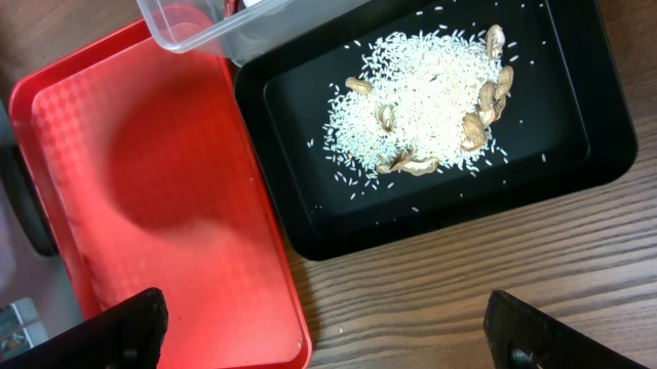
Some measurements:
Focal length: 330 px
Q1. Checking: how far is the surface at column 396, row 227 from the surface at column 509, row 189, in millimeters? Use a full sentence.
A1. The straight-line distance between the surface at column 396, row 227 and the surface at column 509, row 189 is 101mm.

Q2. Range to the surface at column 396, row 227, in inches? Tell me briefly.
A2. The depth of the surface at column 396, row 227 is 12in.

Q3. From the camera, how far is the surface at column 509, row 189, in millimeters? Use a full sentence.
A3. Relative to the camera, the surface at column 509, row 189 sits at a depth of 281mm.

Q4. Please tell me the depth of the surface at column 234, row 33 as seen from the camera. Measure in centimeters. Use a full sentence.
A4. The camera is separated from the surface at column 234, row 33 by 23cm.

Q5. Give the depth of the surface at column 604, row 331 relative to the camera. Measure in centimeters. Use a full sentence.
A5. Looking through the camera, the surface at column 604, row 331 is about 28cm away.

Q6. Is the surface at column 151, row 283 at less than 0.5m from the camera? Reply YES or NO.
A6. YES

